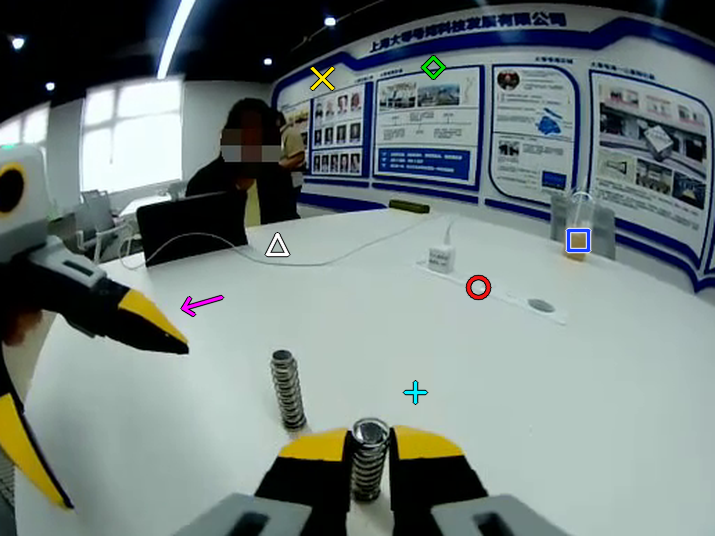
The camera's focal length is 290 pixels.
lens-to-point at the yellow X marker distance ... 318.3 cm
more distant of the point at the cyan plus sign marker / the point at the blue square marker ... The point at the blue square marker
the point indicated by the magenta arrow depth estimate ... 31.5 cm
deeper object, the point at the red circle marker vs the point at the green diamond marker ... The point at the green diamond marker
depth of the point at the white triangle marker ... 59.0 cm
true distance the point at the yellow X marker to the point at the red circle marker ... 379.8 cm
